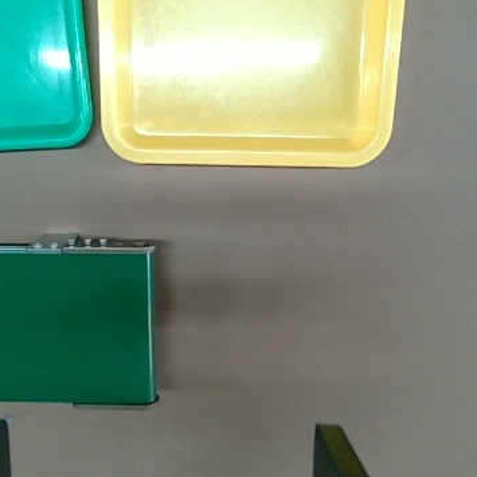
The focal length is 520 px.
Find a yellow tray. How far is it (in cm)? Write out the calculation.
Pixel: (249, 36)
Endpoints: (101, 45), (399, 45)
Span in pixels = 399 - 101 = 298 px
Physical span ~ 26.4 cm
Distance from the camera = focal length * physical span / span in pixels = 520 * 26.4 / 298 = 46.1 cm
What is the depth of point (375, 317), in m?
0.543
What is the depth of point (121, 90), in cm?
48.3
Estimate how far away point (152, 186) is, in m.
0.517
